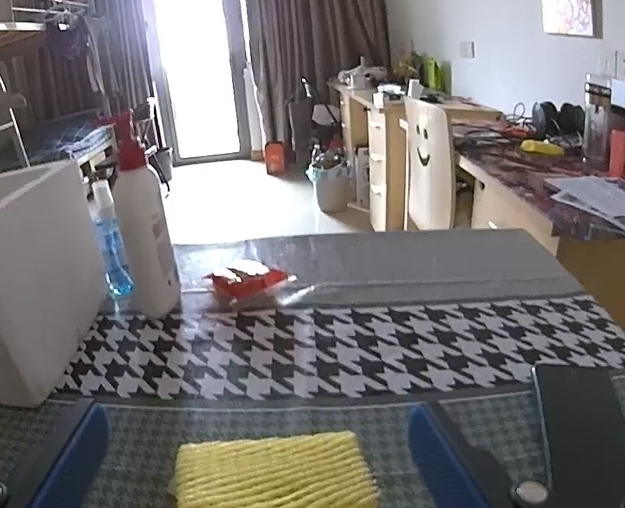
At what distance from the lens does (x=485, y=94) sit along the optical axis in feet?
6.137

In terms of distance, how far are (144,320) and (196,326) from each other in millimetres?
58

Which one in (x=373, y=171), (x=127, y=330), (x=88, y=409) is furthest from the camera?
(x=373, y=171)

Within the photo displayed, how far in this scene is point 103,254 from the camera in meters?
0.409

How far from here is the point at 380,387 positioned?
0.309 m

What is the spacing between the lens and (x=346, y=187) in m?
2.646

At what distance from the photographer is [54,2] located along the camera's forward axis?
2.210 meters

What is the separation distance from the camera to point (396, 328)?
14.72 inches

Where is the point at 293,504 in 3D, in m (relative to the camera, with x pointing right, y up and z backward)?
(-0.007, -0.132, -0.197)

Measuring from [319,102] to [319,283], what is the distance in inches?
120.03

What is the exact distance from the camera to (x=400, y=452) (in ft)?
0.828

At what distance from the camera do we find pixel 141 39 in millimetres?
3196

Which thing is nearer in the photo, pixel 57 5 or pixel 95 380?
pixel 95 380

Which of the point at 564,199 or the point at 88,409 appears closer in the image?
the point at 88,409

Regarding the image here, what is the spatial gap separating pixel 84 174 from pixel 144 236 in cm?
319.6

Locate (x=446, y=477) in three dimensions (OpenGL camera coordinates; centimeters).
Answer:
(3.3, -5.2, -8.7)

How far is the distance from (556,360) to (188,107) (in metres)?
3.945

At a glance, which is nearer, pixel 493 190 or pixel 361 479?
pixel 361 479

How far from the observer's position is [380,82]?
2.723 metres

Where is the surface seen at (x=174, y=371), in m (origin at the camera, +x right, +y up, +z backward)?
(-0.113, -0.097, -0.327)

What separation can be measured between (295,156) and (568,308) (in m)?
3.183

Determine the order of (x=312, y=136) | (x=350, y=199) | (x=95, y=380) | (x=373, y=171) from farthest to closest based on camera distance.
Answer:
(x=312, y=136) > (x=350, y=199) > (x=373, y=171) > (x=95, y=380)

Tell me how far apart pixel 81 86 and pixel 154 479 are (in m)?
4.029
